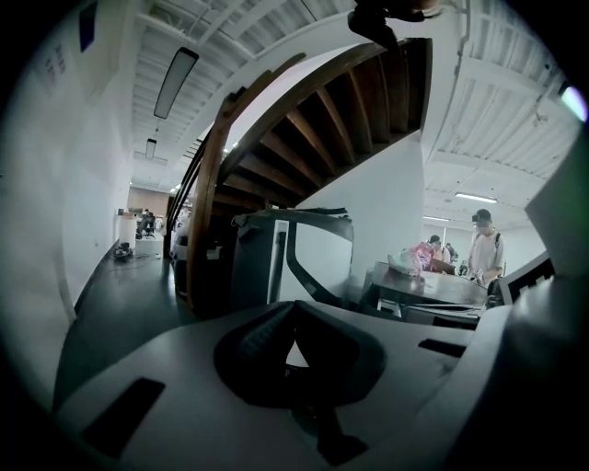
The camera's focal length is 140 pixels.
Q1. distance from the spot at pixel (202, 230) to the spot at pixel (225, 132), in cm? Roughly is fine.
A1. 106 cm

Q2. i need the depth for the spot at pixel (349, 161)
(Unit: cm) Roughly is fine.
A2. 169 cm

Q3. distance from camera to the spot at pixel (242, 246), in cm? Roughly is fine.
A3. 80 cm

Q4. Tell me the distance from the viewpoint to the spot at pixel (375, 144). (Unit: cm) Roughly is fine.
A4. 162 cm

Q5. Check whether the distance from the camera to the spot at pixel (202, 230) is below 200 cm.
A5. yes

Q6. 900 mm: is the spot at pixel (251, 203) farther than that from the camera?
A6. yes

